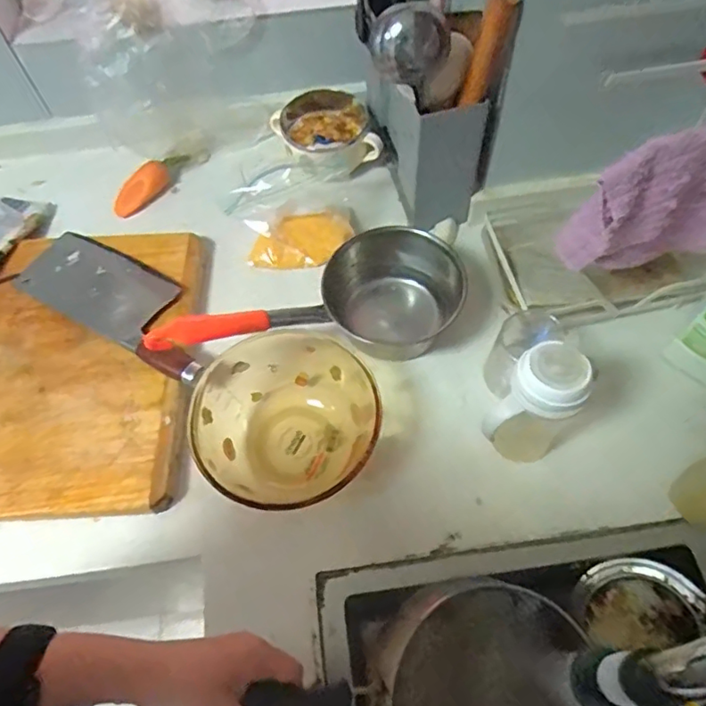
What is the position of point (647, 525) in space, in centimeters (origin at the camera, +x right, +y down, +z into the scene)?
(28.7, 16.8, 54.6)

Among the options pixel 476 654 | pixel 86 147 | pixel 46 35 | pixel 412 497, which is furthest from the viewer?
pixel 86 147

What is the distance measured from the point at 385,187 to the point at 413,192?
0.281 feet

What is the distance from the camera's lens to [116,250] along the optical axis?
679 millimetres

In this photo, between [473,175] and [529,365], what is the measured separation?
30.4 cm

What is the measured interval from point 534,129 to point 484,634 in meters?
0.526

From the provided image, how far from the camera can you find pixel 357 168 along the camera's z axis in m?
0.757

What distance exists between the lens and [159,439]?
0.573 metres

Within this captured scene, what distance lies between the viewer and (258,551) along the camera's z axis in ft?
1.810

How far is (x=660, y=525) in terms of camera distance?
0.546m

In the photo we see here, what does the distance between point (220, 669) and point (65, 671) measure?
0.317ft

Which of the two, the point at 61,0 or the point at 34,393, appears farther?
the point at 61,0

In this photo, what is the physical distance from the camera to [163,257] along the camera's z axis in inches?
26.90

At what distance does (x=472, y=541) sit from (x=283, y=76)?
65.9cm

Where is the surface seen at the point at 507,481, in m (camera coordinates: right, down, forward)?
(0.160, 0.133, 0.579)

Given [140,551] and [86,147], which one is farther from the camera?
[86,147]

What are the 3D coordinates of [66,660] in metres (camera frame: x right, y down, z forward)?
(-0.174, 0.186, 0.339)

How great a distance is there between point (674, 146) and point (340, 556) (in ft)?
1.465

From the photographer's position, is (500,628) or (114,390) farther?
(114,390)

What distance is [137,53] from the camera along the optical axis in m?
0.666

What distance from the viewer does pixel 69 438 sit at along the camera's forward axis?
1.911 feet

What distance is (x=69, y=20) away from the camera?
738 mm

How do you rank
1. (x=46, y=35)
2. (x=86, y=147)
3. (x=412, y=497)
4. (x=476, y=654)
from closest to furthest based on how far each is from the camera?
1. (x=476, y=654)
2. (x=412, y=497)
3. (x=46, y=35)
4. (x=86, y=147)
